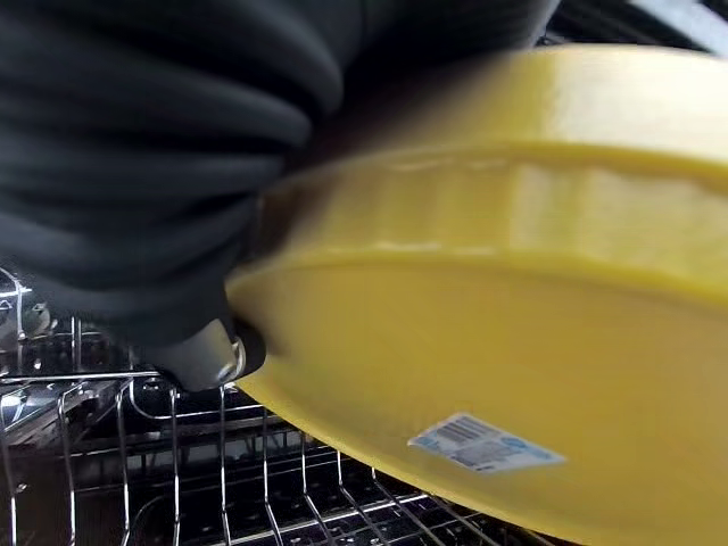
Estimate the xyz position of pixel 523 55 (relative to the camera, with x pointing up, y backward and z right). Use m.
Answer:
(0.042, -0.065, 0.032)

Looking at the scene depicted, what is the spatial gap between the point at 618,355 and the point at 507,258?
52 millimetres

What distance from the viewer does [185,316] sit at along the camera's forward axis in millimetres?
73

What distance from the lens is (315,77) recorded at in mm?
55

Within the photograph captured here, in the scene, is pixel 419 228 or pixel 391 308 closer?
pixel 419 228

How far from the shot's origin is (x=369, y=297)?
94mm

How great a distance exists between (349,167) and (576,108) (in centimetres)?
4.0

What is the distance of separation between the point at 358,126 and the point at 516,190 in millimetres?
33

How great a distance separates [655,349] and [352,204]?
0.07 m

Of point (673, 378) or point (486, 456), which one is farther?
point (486, 456)

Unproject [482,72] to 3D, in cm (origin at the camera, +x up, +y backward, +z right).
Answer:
(4.0, -6.6, 2.5)

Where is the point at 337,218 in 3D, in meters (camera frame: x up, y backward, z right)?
(0.015, -0.074, -0.002)

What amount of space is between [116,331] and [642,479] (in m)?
0.17

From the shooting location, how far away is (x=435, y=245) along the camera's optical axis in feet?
0.22

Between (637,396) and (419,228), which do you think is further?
(637,396)

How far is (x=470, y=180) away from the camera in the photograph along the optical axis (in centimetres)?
6.4

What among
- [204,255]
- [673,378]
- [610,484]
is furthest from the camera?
[610,484]

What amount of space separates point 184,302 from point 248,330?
0.159ft

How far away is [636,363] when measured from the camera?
0.289 ft

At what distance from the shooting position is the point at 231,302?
0.11 metres

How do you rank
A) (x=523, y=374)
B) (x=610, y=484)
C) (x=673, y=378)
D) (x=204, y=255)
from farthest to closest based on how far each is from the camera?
(x=610, y=484) > (x=523, y=374) > (x=673, y=378) > (x=204, y=255)

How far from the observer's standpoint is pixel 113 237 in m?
0.05

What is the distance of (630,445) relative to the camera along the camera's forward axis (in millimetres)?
111
